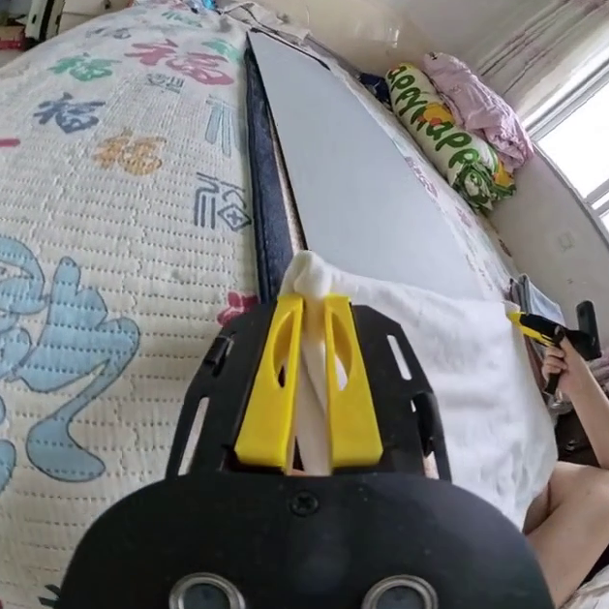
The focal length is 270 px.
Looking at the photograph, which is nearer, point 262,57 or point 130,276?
point 130,276

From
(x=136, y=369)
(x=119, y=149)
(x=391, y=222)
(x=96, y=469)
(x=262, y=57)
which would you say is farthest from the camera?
(x=262, y=57)

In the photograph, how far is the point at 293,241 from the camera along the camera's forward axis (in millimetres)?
325

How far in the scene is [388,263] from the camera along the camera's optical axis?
40.8 cm

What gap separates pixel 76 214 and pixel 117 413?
0.183 meters

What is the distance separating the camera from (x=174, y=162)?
283 millimetres

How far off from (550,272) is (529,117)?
4.300 feet

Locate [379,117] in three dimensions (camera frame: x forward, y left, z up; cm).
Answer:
(121.0, -39.4, 99.4)

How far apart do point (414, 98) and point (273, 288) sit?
2.073 metres

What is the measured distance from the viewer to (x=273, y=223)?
318mm

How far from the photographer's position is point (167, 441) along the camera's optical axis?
0.169m

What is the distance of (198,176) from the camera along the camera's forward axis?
0.965 feet

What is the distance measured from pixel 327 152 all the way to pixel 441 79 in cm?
181.7

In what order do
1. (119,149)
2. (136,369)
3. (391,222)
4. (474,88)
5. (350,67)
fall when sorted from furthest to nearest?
(350,67) → (474,88) → (391,222) → (119,149) → (136,369)

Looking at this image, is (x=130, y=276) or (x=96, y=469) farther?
(x=130, y=276)

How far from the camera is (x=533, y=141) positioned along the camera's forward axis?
5.136 feet

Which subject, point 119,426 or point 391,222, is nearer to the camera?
point 119,426

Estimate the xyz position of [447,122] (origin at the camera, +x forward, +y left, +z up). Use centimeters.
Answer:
(133.9, -90.6, 114.6)

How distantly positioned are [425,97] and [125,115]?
6.627 feet

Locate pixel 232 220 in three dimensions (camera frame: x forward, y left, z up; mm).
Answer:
(297, 83, 96)

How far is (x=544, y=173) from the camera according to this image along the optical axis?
1346 mm

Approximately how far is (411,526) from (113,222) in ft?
0.958

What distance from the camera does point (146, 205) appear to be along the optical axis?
0.787ft
